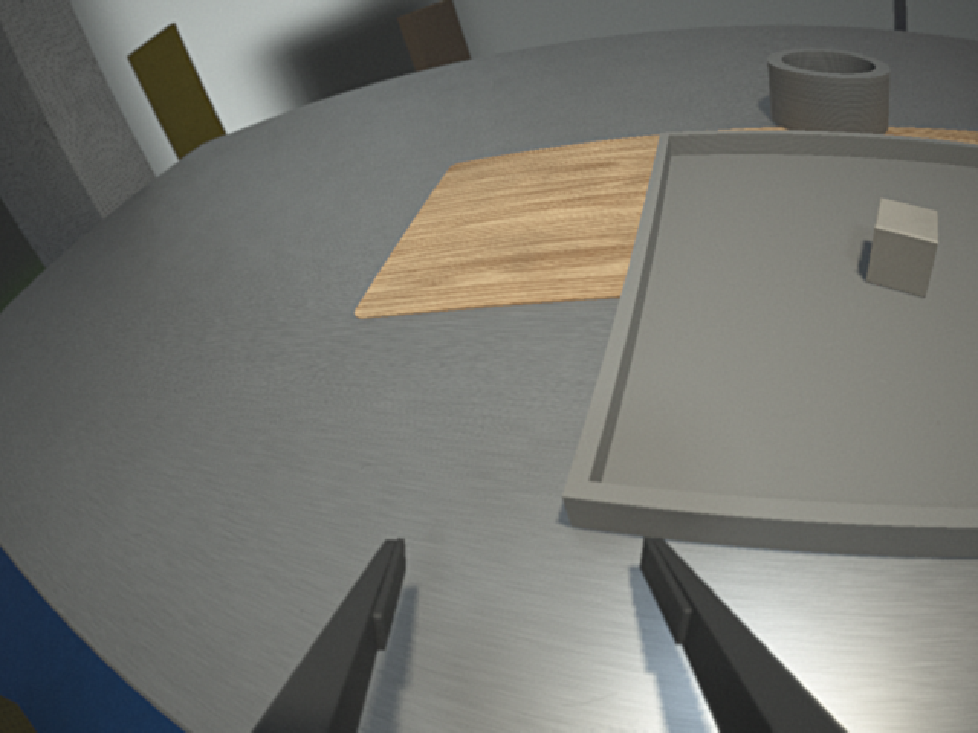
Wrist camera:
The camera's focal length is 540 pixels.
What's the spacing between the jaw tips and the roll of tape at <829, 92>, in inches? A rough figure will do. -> 14 in
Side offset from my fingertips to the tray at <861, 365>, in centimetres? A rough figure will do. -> 13 cm right
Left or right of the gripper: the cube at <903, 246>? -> right
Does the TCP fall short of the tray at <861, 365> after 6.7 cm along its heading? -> no
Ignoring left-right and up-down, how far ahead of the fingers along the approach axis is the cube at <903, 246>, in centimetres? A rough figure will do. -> 6 cm
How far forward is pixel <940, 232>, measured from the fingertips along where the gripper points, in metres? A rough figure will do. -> 0.09 m
